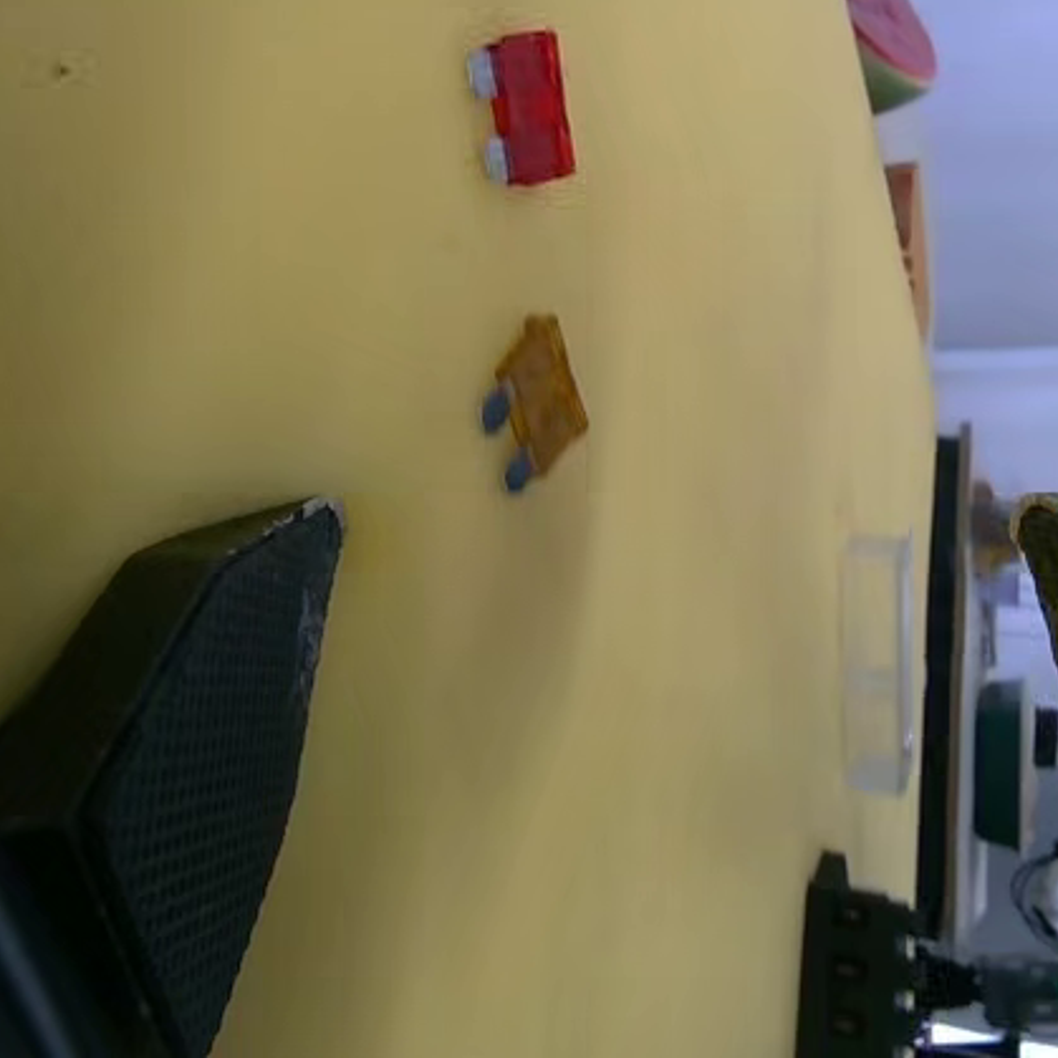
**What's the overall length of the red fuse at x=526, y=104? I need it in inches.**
0.7 inches.

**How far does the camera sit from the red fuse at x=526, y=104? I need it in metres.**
0.122 metres.

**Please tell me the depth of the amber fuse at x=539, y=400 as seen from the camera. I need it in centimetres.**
13.5 centimetres.

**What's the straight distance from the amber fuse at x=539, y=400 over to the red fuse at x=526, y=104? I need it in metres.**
0.038 metres.

